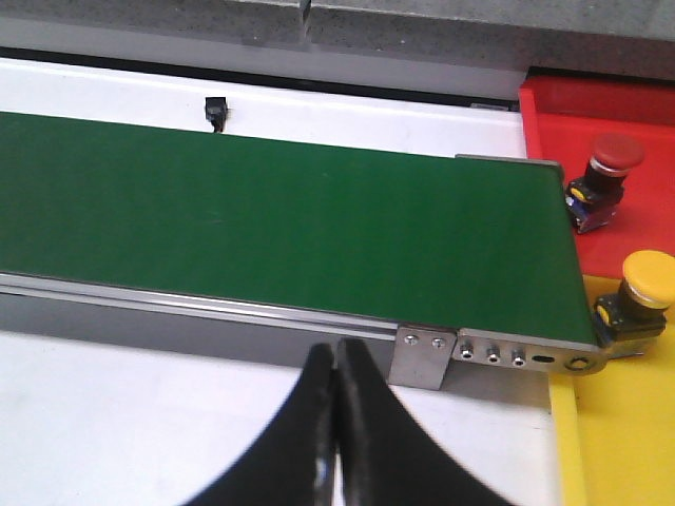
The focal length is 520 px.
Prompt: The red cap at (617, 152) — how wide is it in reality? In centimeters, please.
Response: 3.5 cm

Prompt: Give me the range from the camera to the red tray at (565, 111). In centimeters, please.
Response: 52.8 cm

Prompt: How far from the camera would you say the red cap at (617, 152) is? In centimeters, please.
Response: 37.6 cm

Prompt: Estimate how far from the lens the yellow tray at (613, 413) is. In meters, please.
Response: 0.327 m

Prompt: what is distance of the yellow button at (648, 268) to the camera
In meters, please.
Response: 0.308 m

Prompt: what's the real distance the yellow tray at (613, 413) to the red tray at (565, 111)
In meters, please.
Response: 0.318 m

